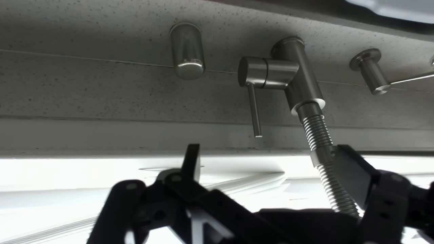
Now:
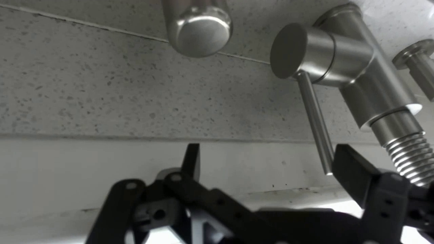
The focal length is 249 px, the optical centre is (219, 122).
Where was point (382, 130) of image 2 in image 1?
[301, 113]
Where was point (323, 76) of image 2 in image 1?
[264, 84]
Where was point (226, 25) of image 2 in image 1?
[200, 65]
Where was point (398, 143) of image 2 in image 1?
[307, 120]
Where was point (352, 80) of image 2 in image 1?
[286, 84]
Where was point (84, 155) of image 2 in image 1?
[140, 128]
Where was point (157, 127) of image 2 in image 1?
[173, 115]
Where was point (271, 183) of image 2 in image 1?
[238, 146]
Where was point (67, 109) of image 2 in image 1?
[132, 108]
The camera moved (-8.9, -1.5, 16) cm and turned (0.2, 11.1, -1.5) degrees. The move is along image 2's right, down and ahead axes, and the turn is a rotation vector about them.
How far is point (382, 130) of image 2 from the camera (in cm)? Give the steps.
Match in image 1: (301, 113)
Lens distortion: small
With the camera's turn undone = (301, 113) rotated by (-0.2, -11.1, 1.5) degrees = (250, 116)
Disparity in x = 250 - 382 = -132 px
Pixels from centre = 250 - 219 = 31 px
Depth = (focal length × move right - pixels from centre × move ahead) / disparity = (249 × (-8.9) - 31 × 16) / (-132) = (-2216.1 - 496) / (-132) = -2712.1 / (-132) = 20.5 cm
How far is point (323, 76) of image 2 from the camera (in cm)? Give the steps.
Match in image 1: (264, 84)
Lens distortion: small
With the camera's turn undone = (264, 84) rotated by (-0.2, -11.1, 1.5) degrees = (216, 86)
Disparity in x = 216 - 323 = -107 px
Pixels from centre = 216 - 219 = -3 px
Depth = (focal length × move right - pixels from centre × move ahead) / disparity = (249 × (-8.9) - (-3) × 16) / (-107) = (-2216.1 - (-48)) / (-107) = -2168.1 / (-107) = 20.3 cm
